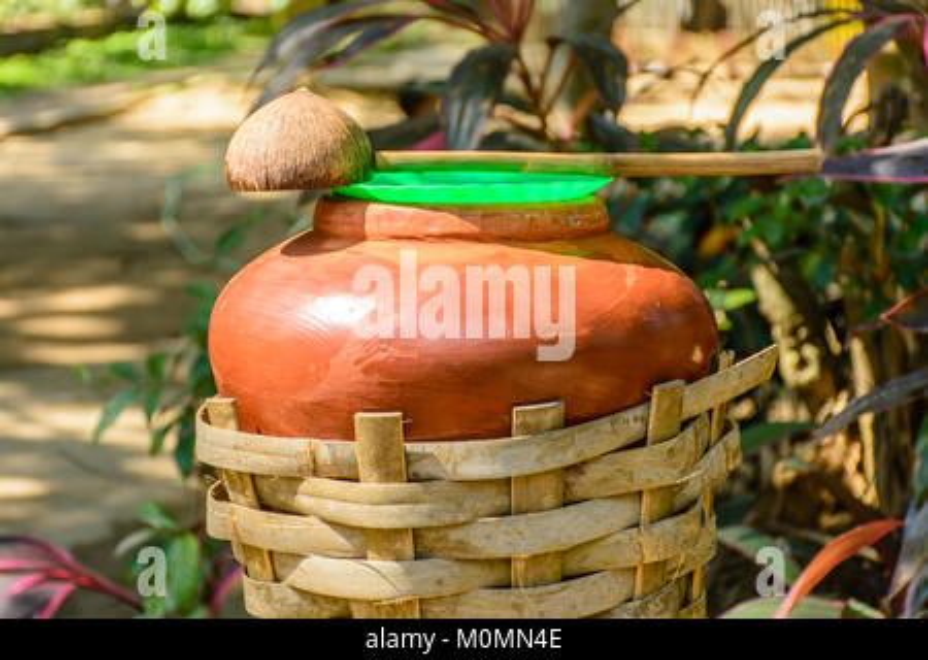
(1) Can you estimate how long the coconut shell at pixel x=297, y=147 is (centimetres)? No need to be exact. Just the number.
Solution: 11
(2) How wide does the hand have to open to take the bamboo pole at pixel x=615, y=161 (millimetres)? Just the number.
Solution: 16
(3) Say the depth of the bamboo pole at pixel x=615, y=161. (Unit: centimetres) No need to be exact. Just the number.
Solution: 149
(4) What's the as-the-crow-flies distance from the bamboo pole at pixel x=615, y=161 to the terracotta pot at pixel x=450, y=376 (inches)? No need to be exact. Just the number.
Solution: 9
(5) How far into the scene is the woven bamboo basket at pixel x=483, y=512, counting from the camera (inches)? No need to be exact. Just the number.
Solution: 55
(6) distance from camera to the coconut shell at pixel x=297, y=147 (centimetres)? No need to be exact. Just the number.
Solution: 139
